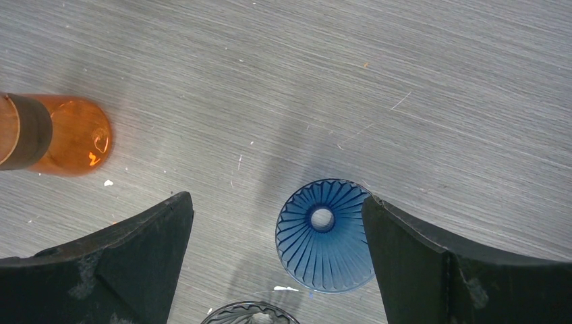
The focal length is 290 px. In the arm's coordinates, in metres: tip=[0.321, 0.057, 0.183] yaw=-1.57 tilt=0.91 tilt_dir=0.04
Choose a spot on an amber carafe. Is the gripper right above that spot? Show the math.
Amber carafe: pixel (70, 142)
Spot straight below the gripper: (285, 187)
Gap right in the picture ~ -0.202 m
Gap up in the picture ~ 0.044 m
Picture right, in the arm's axes = (cos(yaw), sin(yaw)) = (cos(-1.57), sin(-1.57)) = (0.001, -1.000)
Picture up, in the arm's axes = (-sin(yaw), cos(yaw)) = (1.000, 0.001)
Move = gap right * picture right + gap up * picture up = -0.202 * (0.001, -1.000) + 0.044 * (1.000, 0.001) = (0.044, 0.202) m
Goal = tip + move = (0.321, 0.057) + (0.044, 0.202) = (0.365, 0.259) m
Length of the move = sqrt(0.044**2 + 0.202**2) = 0.207 m
Lined up (within 0.02 m)? 0.207 >= 0.02, so no
